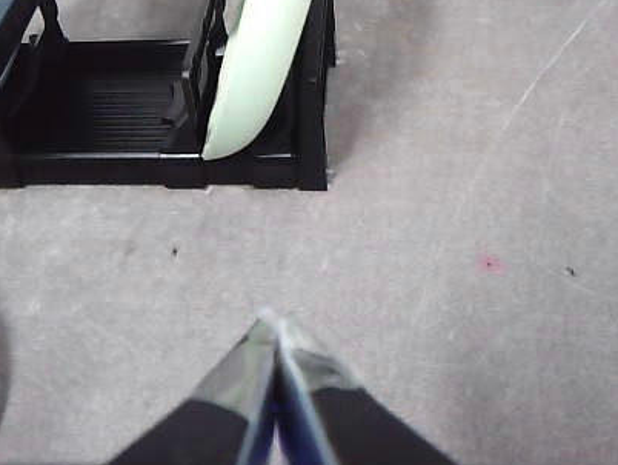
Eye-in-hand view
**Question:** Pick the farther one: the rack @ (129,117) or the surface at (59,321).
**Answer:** rack @ (129,117)

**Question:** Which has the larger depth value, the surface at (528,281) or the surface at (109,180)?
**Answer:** surface at (109,180)

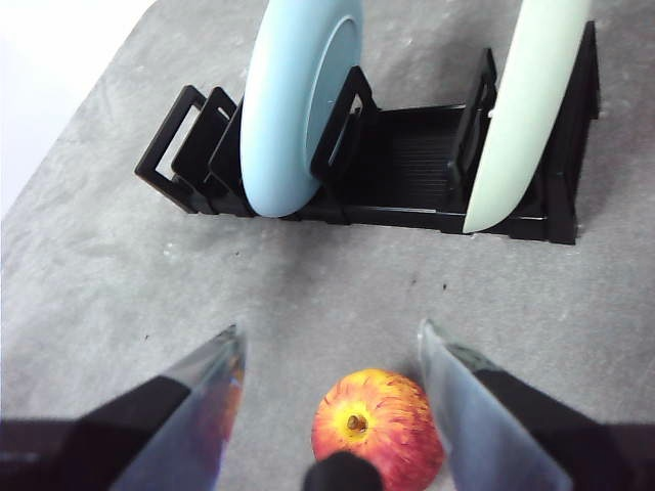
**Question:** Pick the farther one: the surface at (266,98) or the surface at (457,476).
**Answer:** surface at (266,98)

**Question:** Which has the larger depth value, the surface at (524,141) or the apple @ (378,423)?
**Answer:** apple @ (378,423)

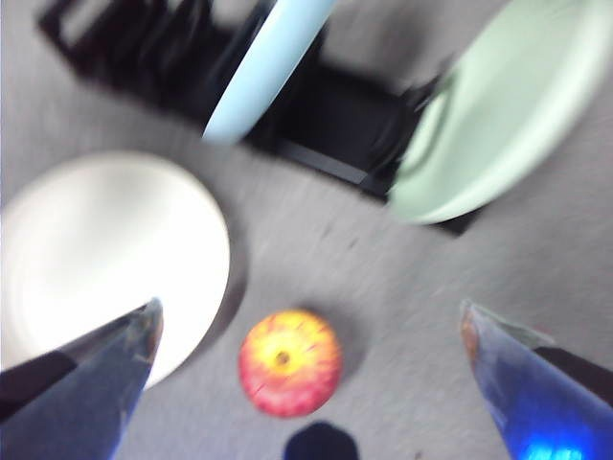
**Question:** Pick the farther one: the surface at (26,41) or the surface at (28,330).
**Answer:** surface at (26,41)

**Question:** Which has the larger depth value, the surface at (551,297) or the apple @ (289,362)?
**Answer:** surface at (551,297)

